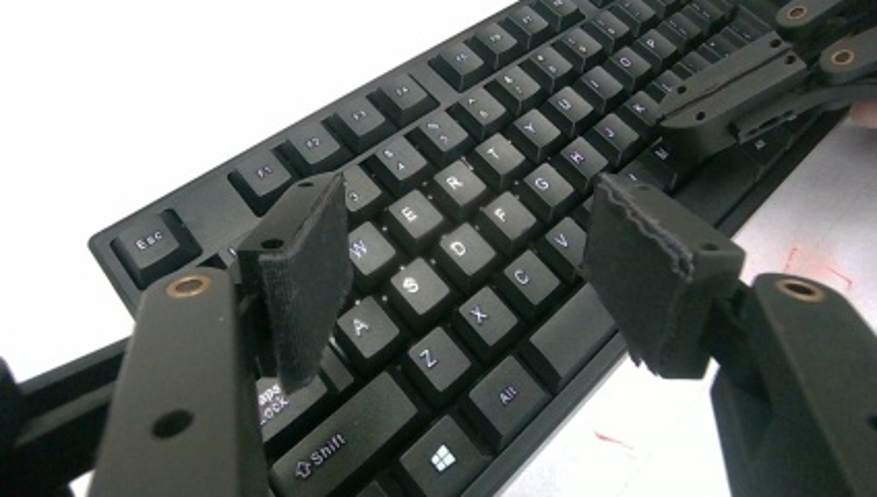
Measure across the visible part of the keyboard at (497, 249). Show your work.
Physical size: about 13.1 cm
Opposite edges: (396, 69), (581, 398)
Size in the image = sqrt((581 - 396)^2 + (398 - 69)^2) = 377 px
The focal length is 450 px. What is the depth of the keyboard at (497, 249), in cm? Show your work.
Distance from the camera = focal length * physical size / size in the image = 450 * 13.1 / 377 = 15.6 cm
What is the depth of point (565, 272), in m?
0.142
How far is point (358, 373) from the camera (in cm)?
12.5
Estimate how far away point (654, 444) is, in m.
0.136
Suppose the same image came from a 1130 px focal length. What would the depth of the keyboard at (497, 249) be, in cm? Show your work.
Distance from the camera = focal length * physical size / size in the image = 1130 * 13.1 / 377 = 39.3 cm
